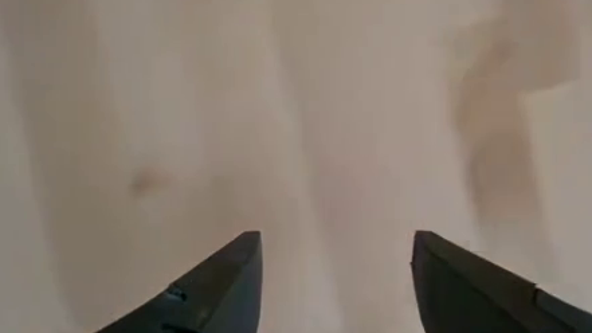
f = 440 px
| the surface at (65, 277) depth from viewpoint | 233 millimetres. |
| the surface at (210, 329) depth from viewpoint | 64 millimetres. |
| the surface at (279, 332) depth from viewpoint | 246 millimetres. |
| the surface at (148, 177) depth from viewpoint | 241 millimetres. |
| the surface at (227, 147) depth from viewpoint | 247 millimetres. |
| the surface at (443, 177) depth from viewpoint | 263 millimetres. |
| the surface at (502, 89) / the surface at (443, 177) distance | 67 millimetres. |
